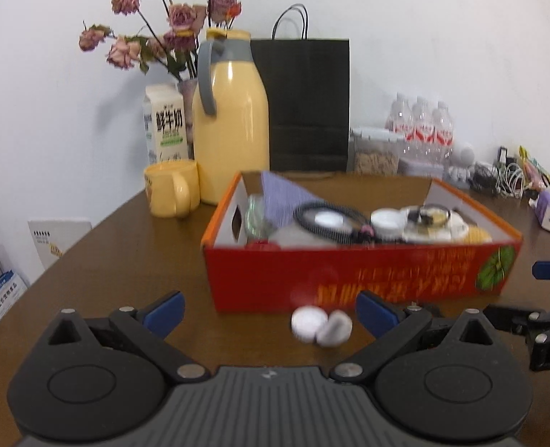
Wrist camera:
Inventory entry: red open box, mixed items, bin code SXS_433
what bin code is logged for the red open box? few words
SXS_433
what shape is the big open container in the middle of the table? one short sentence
It is rectangular.
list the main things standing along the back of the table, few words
mug, carton, pitcher, flowers, black bag, clear container, bottles
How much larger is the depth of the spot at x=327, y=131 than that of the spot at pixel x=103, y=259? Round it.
0.24 m.
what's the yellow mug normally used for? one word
Drinking
